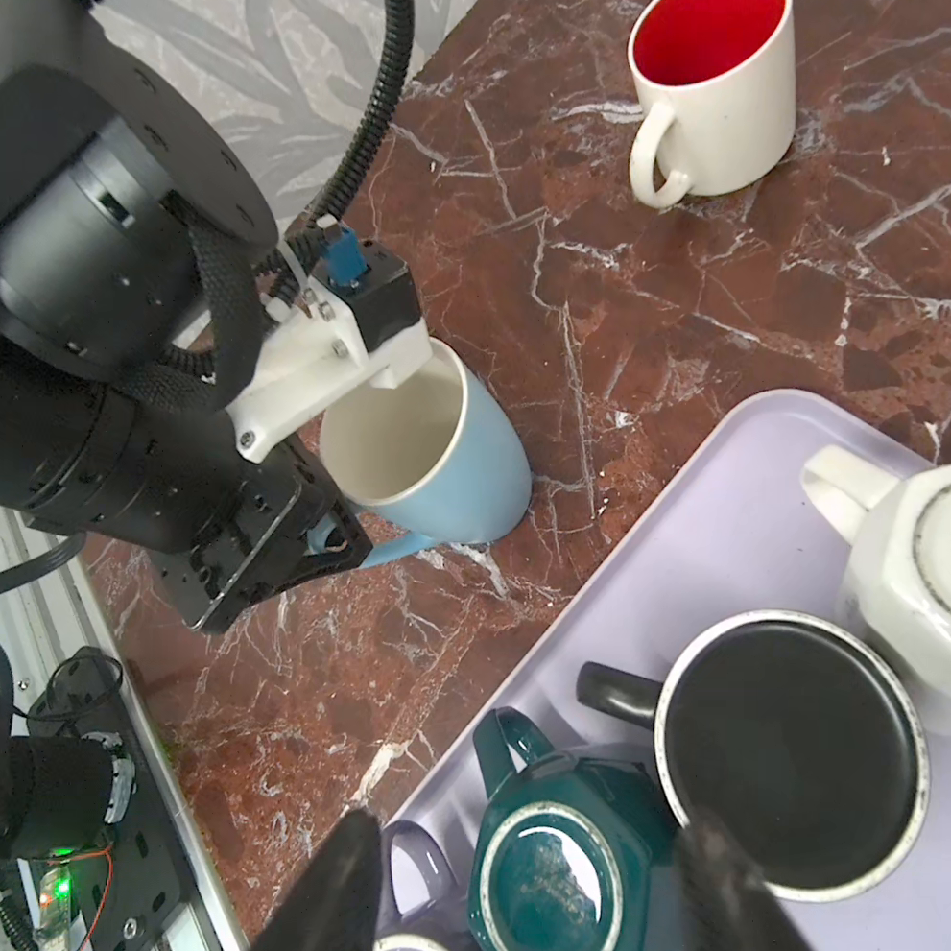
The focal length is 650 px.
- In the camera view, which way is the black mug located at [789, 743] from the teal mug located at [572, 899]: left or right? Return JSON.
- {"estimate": "right"}
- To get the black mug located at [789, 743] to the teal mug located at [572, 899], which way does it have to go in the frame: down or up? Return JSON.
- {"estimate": "down"}
